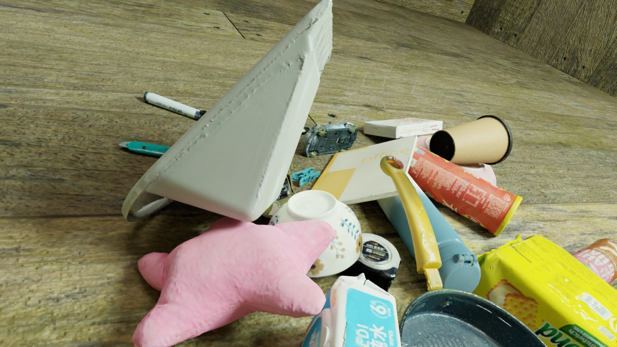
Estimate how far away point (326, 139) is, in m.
0.745
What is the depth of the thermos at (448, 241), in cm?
59.3
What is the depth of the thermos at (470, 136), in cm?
79.1
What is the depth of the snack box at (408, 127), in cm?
91.0
